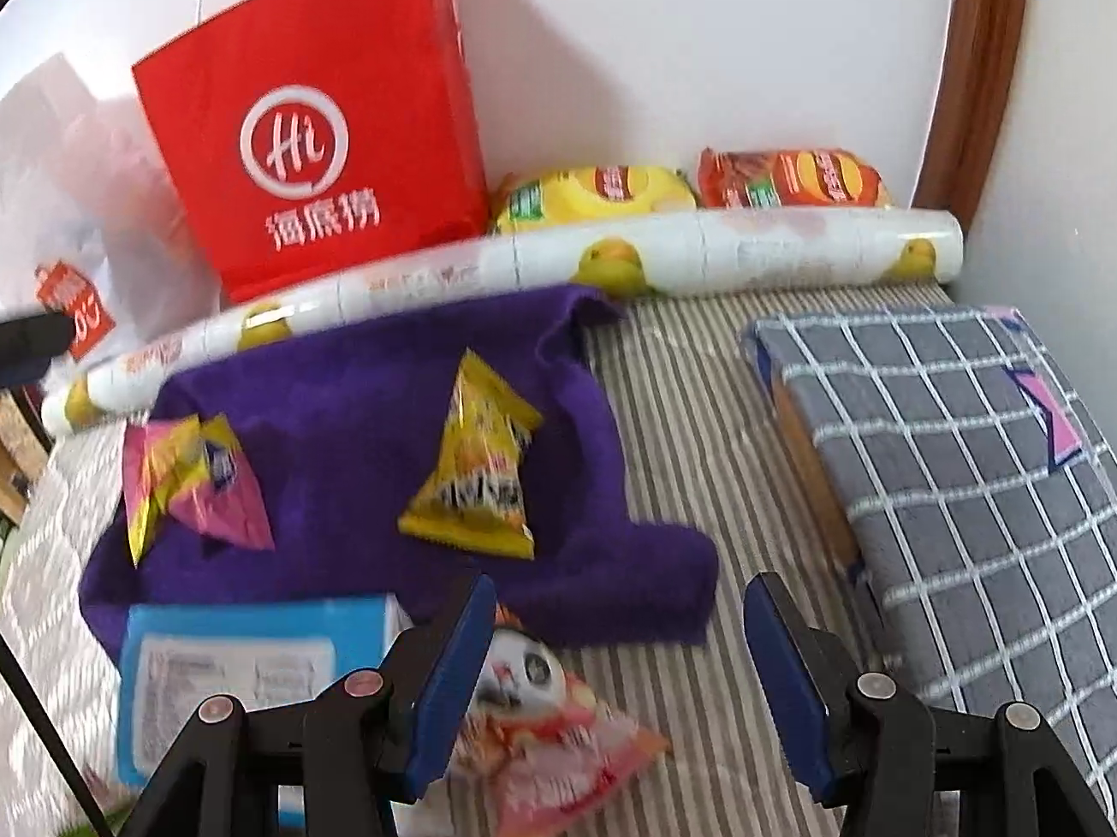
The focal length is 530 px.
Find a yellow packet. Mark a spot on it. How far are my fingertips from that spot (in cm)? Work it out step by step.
Where the fingertips would meet: pixel (624, 593), depth ~ 12.9 cm
Yellow packet: pixel (482, 471), depth ~ 22.8 cm
Forward = object depth - fingertip depth = 22.8 - 12.9 = 9.9 cm
Right of the fingertips ~ -6.2 cm
Down from the fingertips ~ -2.6 cm
Total distance = sqrt(forward**2 + right**2 + down**2) = sqrt(9.9**2 + (-6.2)**2 + (-2.6)**2) = 12.0 cm
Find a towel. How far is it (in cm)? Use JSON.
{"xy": [337, 410], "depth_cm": 31.1}
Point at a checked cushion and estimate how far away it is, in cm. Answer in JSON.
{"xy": [994, 507], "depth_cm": 22.9}
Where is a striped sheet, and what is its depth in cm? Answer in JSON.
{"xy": [696, 805], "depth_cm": 17.6}
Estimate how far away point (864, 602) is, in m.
0.22
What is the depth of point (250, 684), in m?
0.15
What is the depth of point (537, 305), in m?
0.32
